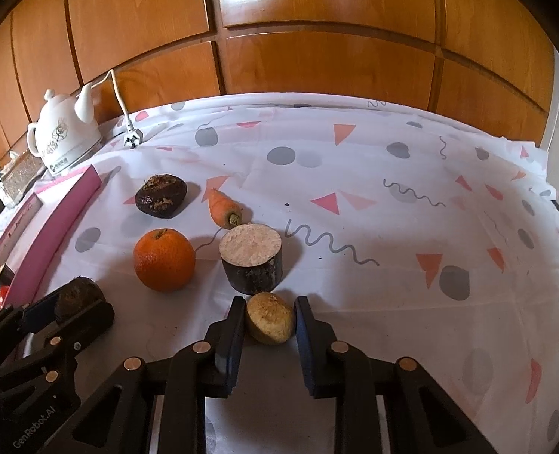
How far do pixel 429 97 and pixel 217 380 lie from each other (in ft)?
1.575

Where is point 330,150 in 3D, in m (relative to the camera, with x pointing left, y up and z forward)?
(-0.057, 0.086, 0.246)

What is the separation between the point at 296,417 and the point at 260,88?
0.439 metres

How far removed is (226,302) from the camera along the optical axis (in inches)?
4.92

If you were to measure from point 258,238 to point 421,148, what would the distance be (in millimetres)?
239

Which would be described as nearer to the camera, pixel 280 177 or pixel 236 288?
pixel 236 288

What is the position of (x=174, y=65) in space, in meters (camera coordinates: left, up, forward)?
(0.193, 0.314, 0.328)

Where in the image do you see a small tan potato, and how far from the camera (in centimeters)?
[270,318], 9.9 centimeters

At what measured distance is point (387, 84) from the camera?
31.3 centimetres

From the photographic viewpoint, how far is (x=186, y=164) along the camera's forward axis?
0.781 ft

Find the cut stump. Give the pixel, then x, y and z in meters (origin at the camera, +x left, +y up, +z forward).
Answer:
[252,256], at (0.014, -0.015, 0.118)

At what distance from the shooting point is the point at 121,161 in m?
0.250

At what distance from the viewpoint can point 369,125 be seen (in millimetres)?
238

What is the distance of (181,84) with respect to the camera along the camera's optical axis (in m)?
0.357

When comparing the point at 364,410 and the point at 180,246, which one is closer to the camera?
the point at 364,410

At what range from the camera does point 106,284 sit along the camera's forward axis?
0.425 ft

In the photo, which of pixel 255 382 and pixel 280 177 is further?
pixel 280 177

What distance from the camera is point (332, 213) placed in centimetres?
17.8

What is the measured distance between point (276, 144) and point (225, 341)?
0.225 metres
